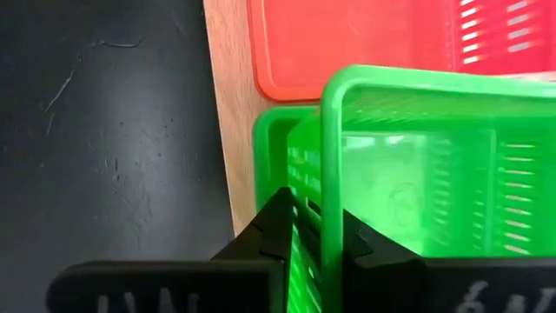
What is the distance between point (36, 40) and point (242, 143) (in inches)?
9.83

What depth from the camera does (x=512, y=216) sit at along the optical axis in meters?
0.166

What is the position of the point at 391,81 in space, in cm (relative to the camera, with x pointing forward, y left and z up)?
(6.9, -2.8, 1.8)

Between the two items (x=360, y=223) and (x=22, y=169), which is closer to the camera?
(x=360, y=223)

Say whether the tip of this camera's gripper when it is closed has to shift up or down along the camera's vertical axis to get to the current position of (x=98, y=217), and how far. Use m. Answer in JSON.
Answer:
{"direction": "down", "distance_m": 0.044}

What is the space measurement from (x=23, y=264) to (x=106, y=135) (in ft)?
0.480

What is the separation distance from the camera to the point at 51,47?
0.873 feet

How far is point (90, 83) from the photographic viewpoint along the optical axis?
27.5 centimetres

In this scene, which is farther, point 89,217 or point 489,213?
point 89,217

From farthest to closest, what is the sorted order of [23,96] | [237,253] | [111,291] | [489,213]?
[23,96] → [489,213] → [237,253] → [111,291]

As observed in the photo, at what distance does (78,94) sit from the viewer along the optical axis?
0.273m

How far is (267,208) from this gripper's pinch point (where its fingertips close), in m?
0.027

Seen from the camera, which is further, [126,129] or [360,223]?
[126,129]

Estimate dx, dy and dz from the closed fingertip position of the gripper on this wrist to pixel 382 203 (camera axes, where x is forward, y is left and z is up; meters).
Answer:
(0.060, -0.053, -0.010)

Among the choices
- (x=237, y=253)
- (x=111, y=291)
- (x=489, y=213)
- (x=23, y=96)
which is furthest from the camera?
(x=23, y=96)

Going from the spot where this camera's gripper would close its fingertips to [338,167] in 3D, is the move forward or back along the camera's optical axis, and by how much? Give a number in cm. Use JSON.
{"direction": "back", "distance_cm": 4.0}

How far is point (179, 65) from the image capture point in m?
0.292

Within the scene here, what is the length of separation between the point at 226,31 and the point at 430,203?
16.0 cm

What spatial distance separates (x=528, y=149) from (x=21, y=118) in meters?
0.399

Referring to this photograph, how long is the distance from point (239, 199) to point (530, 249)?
6.65 inches

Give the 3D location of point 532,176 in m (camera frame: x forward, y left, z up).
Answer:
(0.159, -0.145, -0.011)

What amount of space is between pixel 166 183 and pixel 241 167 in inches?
6.42

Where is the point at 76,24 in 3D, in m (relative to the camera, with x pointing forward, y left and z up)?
(0.270, 0.191, 0.126)

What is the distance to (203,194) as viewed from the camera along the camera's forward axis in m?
0.304

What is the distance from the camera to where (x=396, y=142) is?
0.169 meters

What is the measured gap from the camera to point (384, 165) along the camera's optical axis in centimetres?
16.8

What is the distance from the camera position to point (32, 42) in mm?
263
